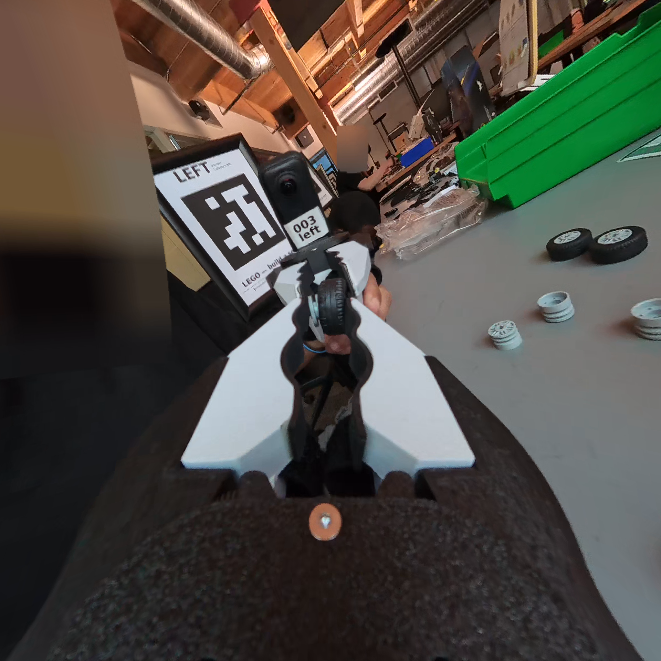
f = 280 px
Please tell me the depth of the tyre near (332, 304) as seen from the camera. -> 14 cm
Find the depth of the spot at pixel (52, 411). -> 21 cm
As seen in the photo, which lies farther from the camera: the spot at pixel (291, 4) or the spot at pixel (457, 209)? -> the spot at pixel (291, 4)
How far away does the spot at pixel (297, 163) sit from the point where this was shot? -> 24 cm
Which sits in front relative to the camera, the spot at pixel (457, 18) or the spot at pixel (566, 44)? -> the spot at pixel (566, 44)
Tell me the distance from the viewpoint to the spot at pixel (166, 46). -> 315 cm
